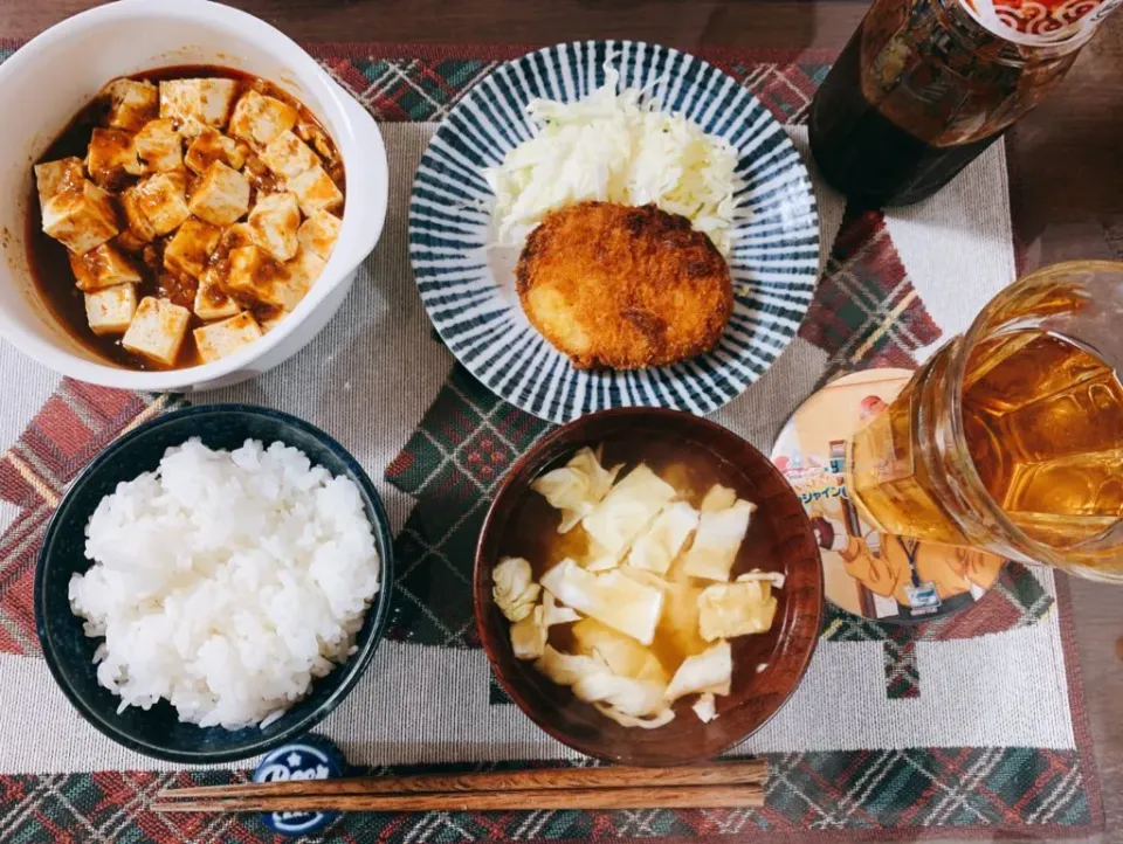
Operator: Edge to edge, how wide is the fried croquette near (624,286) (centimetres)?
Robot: I'd put it at 5.9 cm.
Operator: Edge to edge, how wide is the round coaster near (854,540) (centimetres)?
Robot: I'd put it at 9.4 cm.
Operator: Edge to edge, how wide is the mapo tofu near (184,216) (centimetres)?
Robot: I'd put it at 11.3 cm.
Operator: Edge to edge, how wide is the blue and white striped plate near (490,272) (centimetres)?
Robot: I'd put it at 15.3 cm.
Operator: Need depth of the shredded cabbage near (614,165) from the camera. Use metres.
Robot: The shredded cabbage near (614,165) sits about 0.441 m away.
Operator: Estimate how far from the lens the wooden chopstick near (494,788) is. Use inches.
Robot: 16.5 in, roughly.
